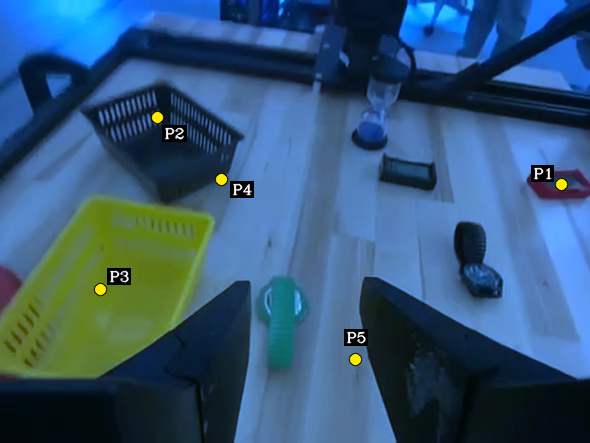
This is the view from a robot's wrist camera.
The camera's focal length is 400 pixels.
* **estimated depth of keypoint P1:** 47.4 cm.
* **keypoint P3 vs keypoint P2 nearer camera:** Keypoint P3.
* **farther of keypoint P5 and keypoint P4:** Keypoint P4.
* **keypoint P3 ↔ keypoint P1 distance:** 50.5 cm.
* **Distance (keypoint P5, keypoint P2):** 37.2 cm.
